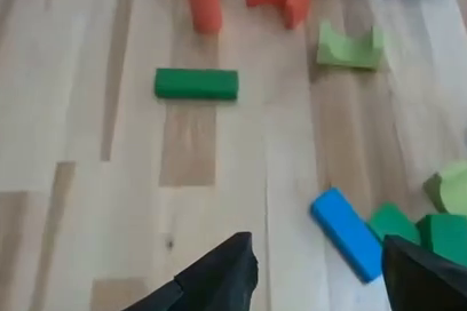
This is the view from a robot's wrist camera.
Input: Slicing the image top to bottom at a point between the green bar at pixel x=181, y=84 and the long blue block at pixel x=341, y=223, would the long blue block at pixel x=341, y=223 be in the left or right half?
Options: left | right
Output: right
Input: If the green bar were slid straight toward the long blue block at pixel x=341, y=223, would it move left or right across the image?
Options: right | left
Output: right
